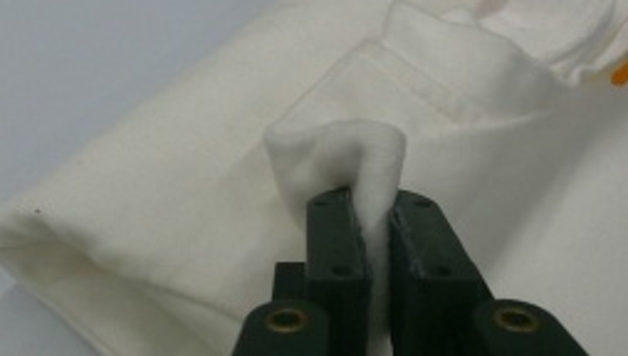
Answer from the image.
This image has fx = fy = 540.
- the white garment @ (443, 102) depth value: 15 cm
